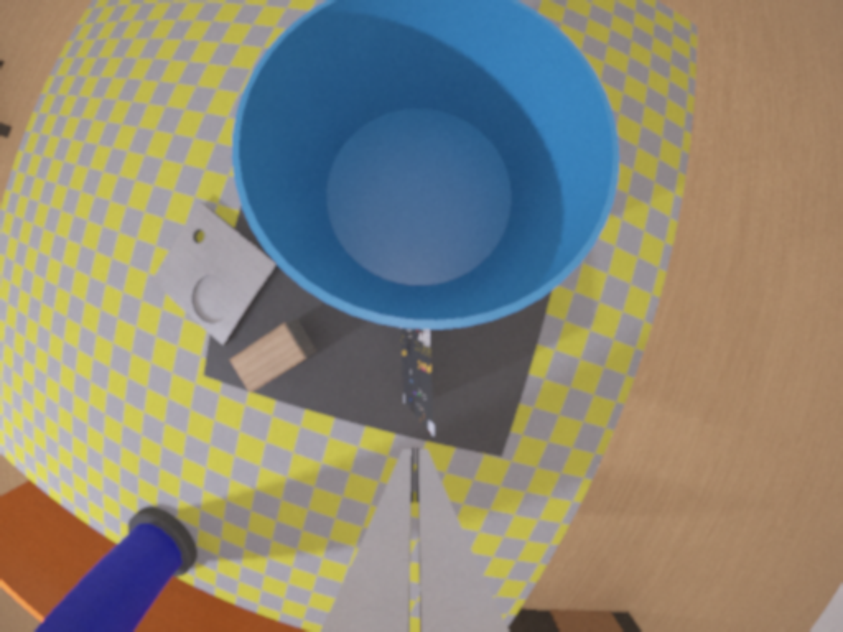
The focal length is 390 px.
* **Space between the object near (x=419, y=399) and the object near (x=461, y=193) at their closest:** 1 cm
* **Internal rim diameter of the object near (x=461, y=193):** 20 cm
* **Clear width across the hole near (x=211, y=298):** 4 cm
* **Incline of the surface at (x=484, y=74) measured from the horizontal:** 82°
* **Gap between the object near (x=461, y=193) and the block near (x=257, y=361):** 6 cm
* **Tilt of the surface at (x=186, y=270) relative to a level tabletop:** 0°
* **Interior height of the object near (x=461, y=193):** 15 cm
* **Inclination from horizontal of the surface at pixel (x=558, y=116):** 84°
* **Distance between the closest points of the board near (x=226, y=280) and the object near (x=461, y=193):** 5 cm
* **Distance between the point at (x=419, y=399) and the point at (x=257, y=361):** 13 cm
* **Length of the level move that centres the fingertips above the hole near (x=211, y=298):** 18 cm
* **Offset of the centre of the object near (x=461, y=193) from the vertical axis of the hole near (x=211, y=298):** 21 cm
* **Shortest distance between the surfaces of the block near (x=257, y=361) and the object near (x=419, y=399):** 7 cm
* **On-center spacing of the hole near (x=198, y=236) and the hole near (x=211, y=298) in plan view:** 6 cm
